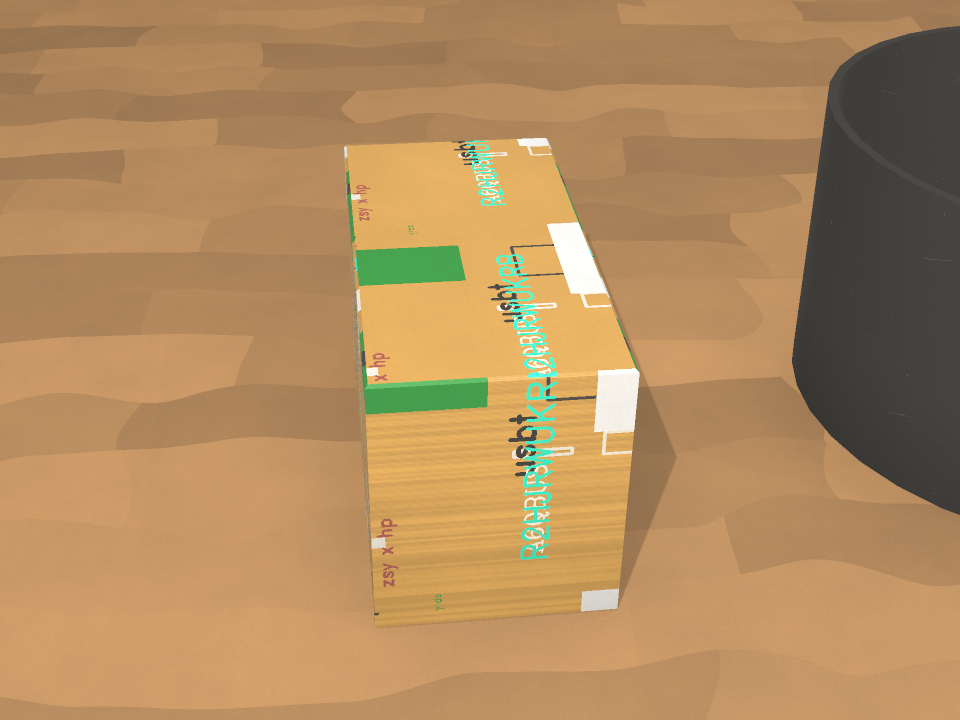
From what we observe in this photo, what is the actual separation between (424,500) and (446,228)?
83mm

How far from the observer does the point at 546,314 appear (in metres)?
0.329

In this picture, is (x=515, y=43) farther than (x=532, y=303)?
Yes

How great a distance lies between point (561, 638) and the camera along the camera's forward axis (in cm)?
34.3

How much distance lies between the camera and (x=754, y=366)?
450 mm

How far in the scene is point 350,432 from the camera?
1.364ft

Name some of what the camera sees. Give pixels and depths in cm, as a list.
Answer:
- box [485,385]: 30.6 cm

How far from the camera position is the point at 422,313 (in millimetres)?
328

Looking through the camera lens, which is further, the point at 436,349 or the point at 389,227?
the point at 389,227

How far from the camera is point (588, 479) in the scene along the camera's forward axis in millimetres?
325

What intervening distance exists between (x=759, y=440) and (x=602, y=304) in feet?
0.352

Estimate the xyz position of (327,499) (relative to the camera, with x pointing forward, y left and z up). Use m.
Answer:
(0.388, 0.045, -0.041)

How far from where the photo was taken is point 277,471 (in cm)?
39.9

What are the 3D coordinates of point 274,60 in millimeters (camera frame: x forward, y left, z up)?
(681, 106, 155)

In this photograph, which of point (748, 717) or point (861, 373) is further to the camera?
point (861, 373)

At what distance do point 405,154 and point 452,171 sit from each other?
19 mm

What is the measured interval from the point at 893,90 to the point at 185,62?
37.4 cm

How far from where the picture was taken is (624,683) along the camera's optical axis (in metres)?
0.330
